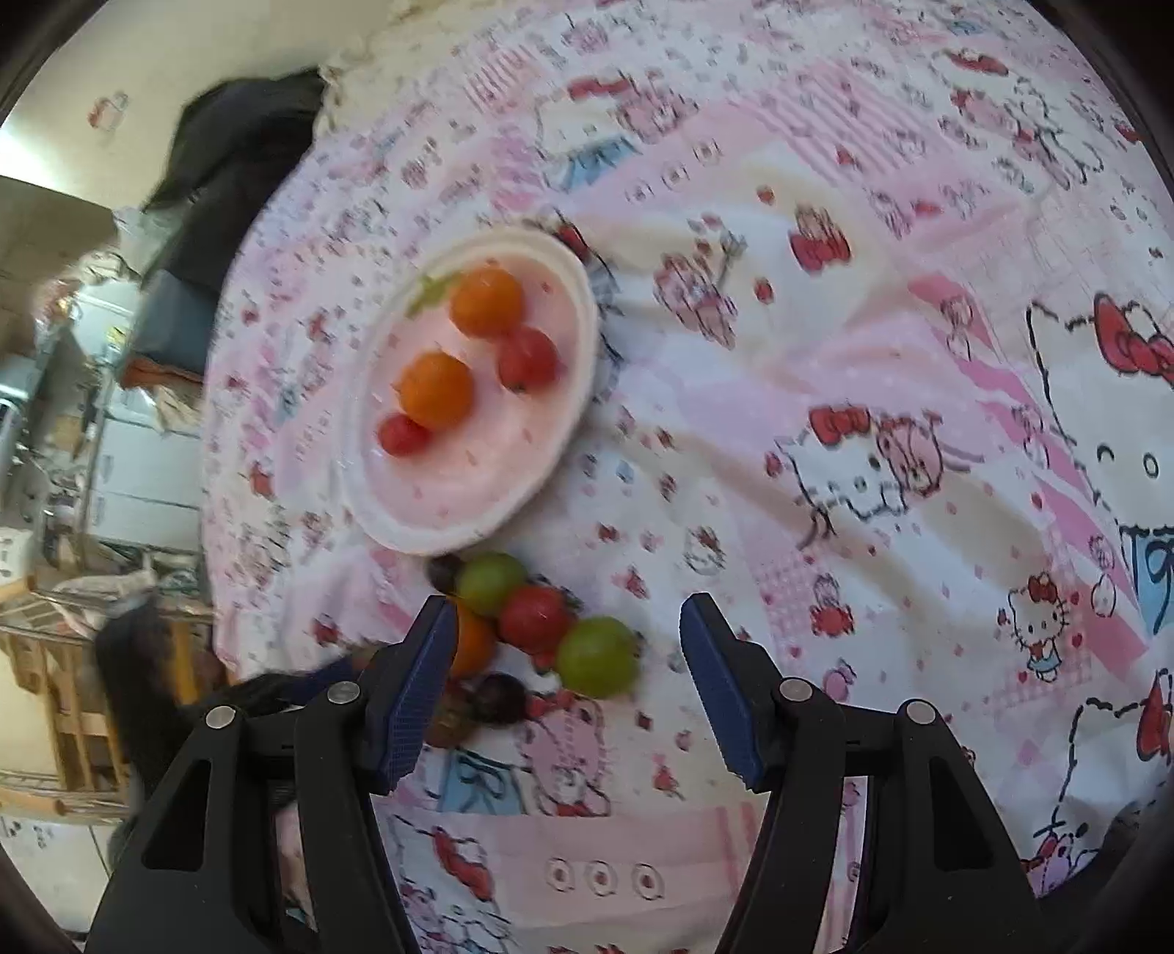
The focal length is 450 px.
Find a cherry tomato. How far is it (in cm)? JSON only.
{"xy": [527, 356], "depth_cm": 21.7}
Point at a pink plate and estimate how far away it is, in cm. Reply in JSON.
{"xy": [442, 498], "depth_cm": 25.4}
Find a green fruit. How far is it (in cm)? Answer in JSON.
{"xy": [596, 664], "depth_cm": 15.9}
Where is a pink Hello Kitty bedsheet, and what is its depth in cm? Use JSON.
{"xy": [874, 246], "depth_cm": 13.2}
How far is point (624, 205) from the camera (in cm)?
20.2
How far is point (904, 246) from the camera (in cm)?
12.4
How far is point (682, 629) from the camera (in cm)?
11.3
